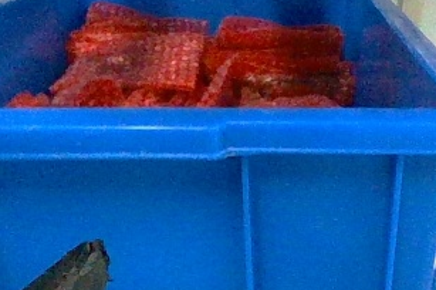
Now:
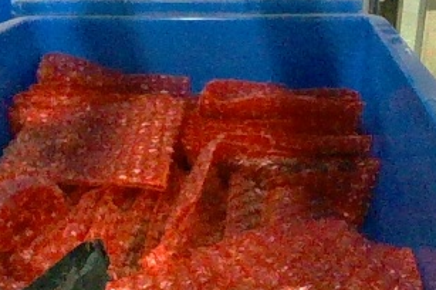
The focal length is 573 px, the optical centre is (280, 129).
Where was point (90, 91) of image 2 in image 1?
[129, 30]
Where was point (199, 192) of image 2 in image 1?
[220, 87]
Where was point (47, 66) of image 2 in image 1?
[94, 11]
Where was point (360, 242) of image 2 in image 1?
[336, 107]
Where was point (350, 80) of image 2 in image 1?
[335, 25]
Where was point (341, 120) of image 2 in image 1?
[327, 49]
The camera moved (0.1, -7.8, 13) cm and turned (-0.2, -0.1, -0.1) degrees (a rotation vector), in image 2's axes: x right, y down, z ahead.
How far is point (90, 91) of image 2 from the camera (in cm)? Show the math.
In image 1: (129, 30)
Lens distortion: small
Corrected for the turn = (129, 30) rotated by (0.2, 0.1, 0.1) degrees = (130, 28)
Shift in y = 28 - 91 = -63 px
Pixels from centre = 28 - 129 = -101 px
Depth = (focal length · move down - pixels from centre · move ahead) / shift = (573 · (-7.8) - (-101) · 13) / (-63) = (-4469.4 - (-1313)) / (-63) = -3156.4 / (-63) = 50.1 cm
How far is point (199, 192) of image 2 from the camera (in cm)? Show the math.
In image 1: (220, 87)
Lens distortion: small
Corrected for the turn = (220, 87) rotated by (0.2, 0.1, 0.1) degrees = (221, 85)
Shift in y = 85 - 192 = -107 px
Pixels from centre = 85 - 129 = -44 px
Depth = (focal length · move down - pixels from centre · move ahead) / shift = (573 · (-7.8) - (-44) · 13) / (-107) = (-4469.4 - (-572)) / (-107) = -3897.4 / (-107) = 36.4 cm
